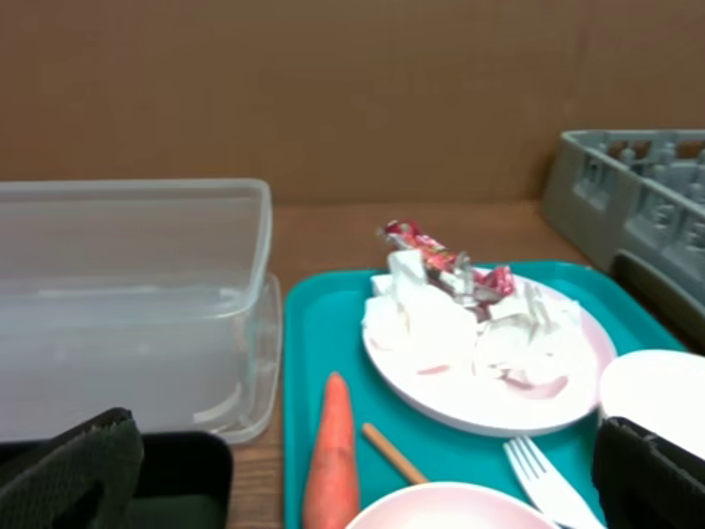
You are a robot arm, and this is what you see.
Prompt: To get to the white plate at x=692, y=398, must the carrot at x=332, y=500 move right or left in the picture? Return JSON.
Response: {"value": "right"}

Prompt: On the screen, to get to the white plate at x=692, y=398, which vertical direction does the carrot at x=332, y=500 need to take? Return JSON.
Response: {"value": "up"}

